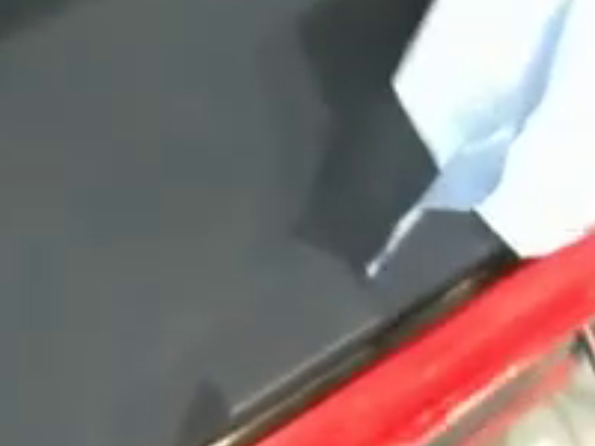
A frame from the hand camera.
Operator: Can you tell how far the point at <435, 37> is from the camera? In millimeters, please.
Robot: Approx. 283 mm
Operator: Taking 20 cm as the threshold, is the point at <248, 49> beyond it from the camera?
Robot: Yes
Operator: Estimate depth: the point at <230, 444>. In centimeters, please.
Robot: Approx. 26.2 cm
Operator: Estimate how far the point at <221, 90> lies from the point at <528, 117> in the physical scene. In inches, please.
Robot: Approx. 3.8 in
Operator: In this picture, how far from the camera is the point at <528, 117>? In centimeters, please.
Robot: Approx. 25.8 cm
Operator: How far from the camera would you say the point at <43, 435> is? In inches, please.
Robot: Approx. 10.0 in
